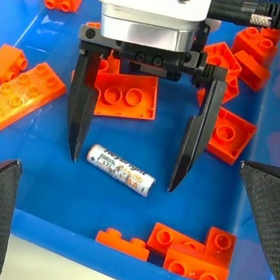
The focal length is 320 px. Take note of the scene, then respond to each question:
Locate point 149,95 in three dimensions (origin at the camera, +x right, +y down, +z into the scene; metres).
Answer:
(0.006, -0.031, 0.229)

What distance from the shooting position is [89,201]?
0.20 meters

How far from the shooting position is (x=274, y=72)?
234 millimetres

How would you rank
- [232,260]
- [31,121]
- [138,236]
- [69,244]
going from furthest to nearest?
[31,121] > [138,236] > [232,260] > [69,244]

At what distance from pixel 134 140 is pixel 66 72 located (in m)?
0.08

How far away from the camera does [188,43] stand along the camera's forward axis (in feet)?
0.45

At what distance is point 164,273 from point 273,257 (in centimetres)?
5.6

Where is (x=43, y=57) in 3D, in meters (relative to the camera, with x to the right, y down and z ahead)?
(-0.078, -0.067, 0.255)

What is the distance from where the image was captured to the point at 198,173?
0.698ft

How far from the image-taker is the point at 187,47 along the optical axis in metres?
0.14

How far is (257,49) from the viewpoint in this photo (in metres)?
0.25

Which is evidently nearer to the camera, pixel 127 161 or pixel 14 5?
pixel 127 161

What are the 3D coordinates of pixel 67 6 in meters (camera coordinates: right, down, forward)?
(-0.064, -0.119, 0.279)

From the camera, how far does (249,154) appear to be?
216 millimetres

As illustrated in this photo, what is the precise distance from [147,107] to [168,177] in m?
0.05

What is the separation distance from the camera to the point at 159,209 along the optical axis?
0.20m

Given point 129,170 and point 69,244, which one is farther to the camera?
point 129,170

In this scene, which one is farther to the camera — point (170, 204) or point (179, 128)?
point (179, 128)

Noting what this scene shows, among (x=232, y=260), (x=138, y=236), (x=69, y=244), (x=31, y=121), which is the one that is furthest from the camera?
(x=31, y=121)

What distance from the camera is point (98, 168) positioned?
212mm

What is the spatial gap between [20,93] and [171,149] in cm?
11.4

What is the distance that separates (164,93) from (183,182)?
72mm
